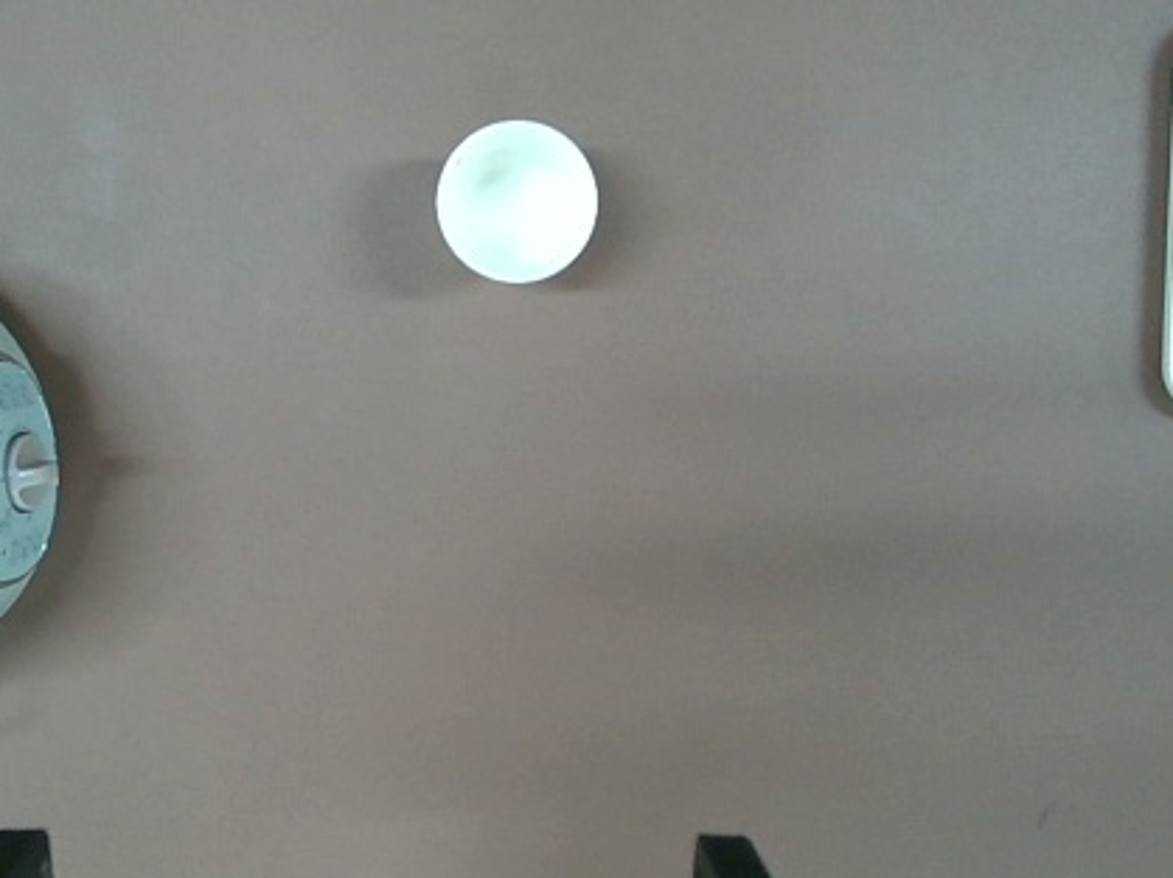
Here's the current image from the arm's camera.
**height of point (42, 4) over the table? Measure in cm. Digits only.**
0.0

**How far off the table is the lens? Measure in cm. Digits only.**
62.4

